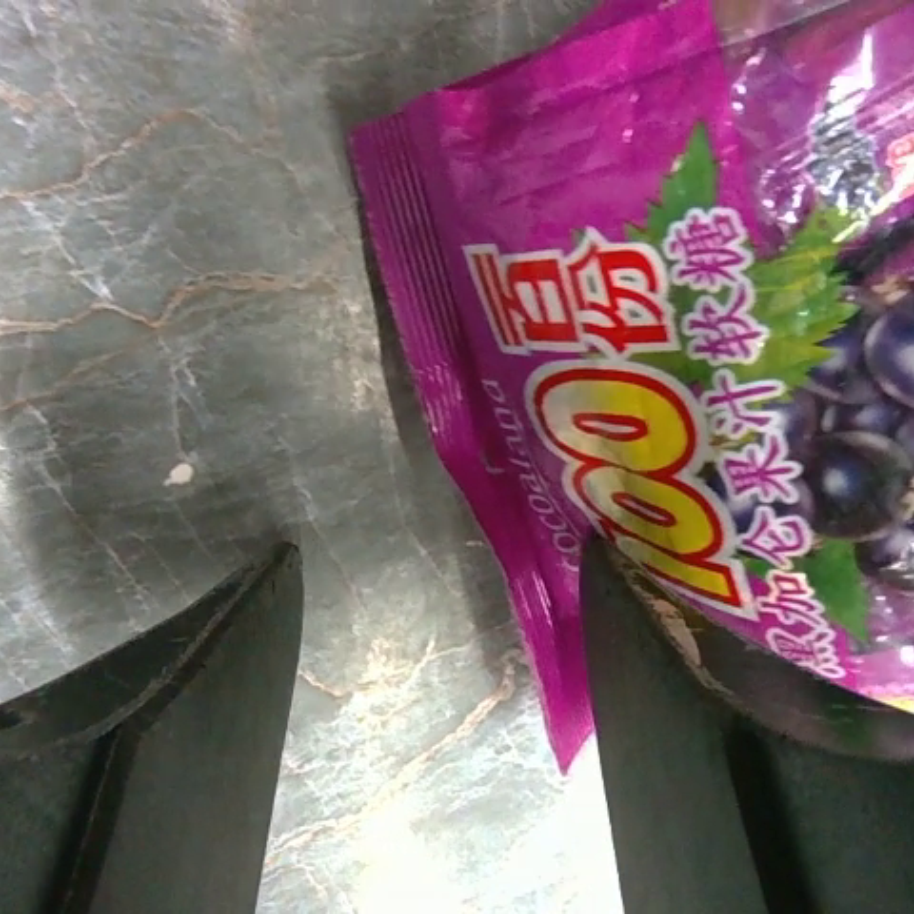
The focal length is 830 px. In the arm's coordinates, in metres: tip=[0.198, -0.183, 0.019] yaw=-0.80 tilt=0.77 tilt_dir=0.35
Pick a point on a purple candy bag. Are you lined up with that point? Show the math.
Purple candy bag: pixel (739, 389)
Going straight down, the gripper lands at: (413, 543)
Error right in the picture ~ 0.028 m
Error up in the picture ~ 0.034 m
Picture right, in the arm's axes = (cos(yaw), sin(yaw)) = (cos(-0.80), sin(-0.80)) = (0.697, -0.717)
Picture up, in the arm's axes = (-sin(yaw), cos(yaw)) = (0.717, 0.697)
Move = error right * picture right + error up * picture up = 0.028 * (0.697, -0.717) + 0.034 * (0.717, 0.697) = (0.044, 0.004) m
Goal = tip + move = (0.198, -0.183) + (0.044, 0.004) = (0.242, -0.179) m
Length of the move = sqrt(0.044**2 + 0.004**2) = 0.044 m
Lined up (within 0.02 m)? 0.044 >= 0.02, so no
